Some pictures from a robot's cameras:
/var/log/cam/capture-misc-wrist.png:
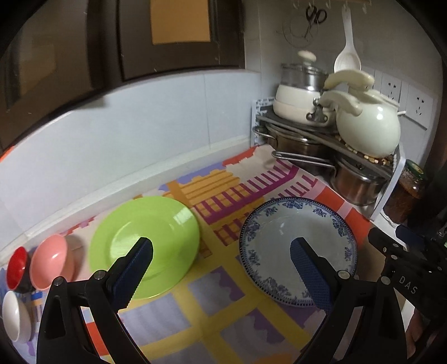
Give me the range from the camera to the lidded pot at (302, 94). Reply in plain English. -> Approximately 304 millimetres.
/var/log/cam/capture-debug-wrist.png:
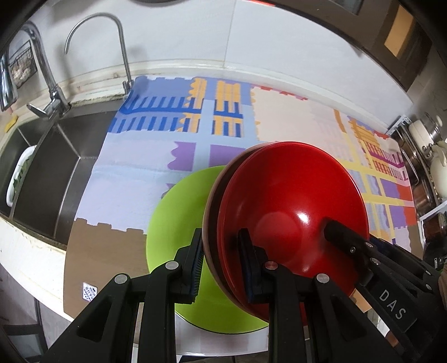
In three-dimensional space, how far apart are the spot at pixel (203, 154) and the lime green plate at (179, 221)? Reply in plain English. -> About 123 millimetres apart.
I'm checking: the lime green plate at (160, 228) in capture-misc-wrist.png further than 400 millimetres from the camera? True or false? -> False.
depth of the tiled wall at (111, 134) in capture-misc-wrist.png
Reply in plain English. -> 273 millimetres, roughly.
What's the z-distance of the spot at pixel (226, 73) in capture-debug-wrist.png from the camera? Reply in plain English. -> Depth: 359 millimetres.
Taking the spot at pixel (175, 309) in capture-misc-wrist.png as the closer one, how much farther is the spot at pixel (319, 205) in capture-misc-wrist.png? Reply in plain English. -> Estimated 117 millimetres.
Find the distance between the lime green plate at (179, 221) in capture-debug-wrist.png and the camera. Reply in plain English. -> Approximately 193 millimetres.
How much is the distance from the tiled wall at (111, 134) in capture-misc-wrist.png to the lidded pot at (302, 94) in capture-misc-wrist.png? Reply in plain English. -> I get 405 millimetres.
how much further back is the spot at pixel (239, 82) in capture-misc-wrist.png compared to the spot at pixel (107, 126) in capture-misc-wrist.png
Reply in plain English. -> The gap is 112 millimetres.
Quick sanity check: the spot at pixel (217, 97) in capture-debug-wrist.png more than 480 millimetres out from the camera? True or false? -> False.
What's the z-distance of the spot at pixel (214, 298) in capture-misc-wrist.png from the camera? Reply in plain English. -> The spot at pixel (214, 298) in capture-misc-wrist.png sits about 201 millimetres away.
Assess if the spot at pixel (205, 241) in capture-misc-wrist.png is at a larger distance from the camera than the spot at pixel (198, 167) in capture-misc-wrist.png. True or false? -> False.
